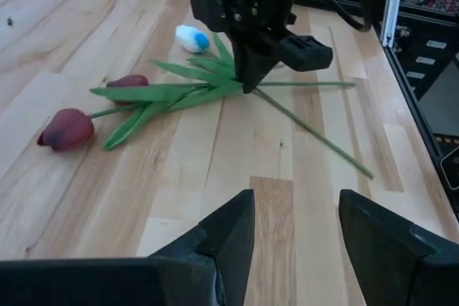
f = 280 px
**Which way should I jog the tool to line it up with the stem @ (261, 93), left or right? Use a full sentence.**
In this image, the stem @ (261, 93) sits on the gripper's left.

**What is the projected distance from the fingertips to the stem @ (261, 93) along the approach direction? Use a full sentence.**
In the gripper's forward direction, the gap from the tips to the stem @ (261, 93) measures 28.5 cm.

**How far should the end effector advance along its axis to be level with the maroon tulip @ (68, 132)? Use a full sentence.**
Moving straight along its axis, the tool tip reaches the level of the maroon tulip @ (68, 132) after 15.2 cm.

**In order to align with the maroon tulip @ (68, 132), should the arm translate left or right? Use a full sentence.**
To reach the maroon tulip @ (68, 132), the hand has to go left.

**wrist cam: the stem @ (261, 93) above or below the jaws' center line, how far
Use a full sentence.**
The TCP, moving up or down in the tool frame to center on the stem @ (261, 93), needs to go 0.6 cm up.

